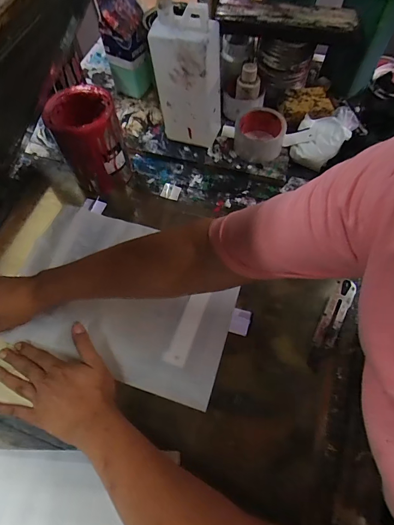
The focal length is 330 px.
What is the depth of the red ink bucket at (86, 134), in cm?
56.8
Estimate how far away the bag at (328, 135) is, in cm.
60.3
